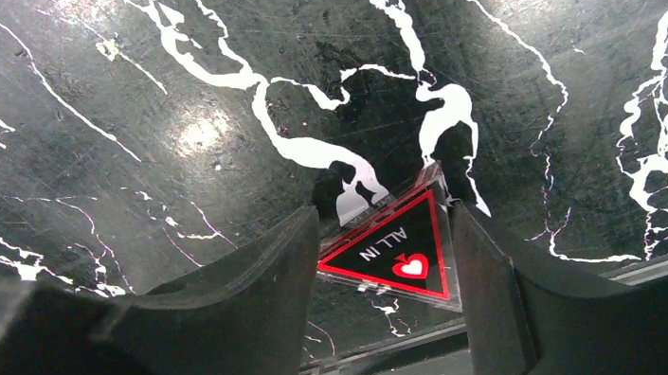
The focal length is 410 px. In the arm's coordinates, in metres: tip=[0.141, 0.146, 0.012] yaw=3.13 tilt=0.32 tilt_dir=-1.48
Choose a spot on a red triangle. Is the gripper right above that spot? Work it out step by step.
Red triangle: pixel (415, 266)
Where the gripper would land: (386, 210)
Offset right in the image: about 0.010 m
Offset up in the image: about -0.025 m
Image right, in the arm's axes = (cos(yaw), sin(yaw)) = (cos(3.13), sin(3.13)) = (-1.000, 0.012)
Image up, in the arm's axes = (-sin(yaw), cos(yaw)) = (-0.012, -1.000)
Move = offset right * image right + offset up * image up = 0.010 * (-1.000, 0.012) + (-0.025) * (-0.012, -1.000) = (-0.010, 0.025) m
Target = tip + move = (0.141, 0.146) + (-0.010, 0.025) = (0.131, 0.171) m
Length of the move = sqrt((-0.010)^2 + 0.025^2) = 0.027 m
Lined up (within 0.02 m)? 0.027 >= 0.02, so no
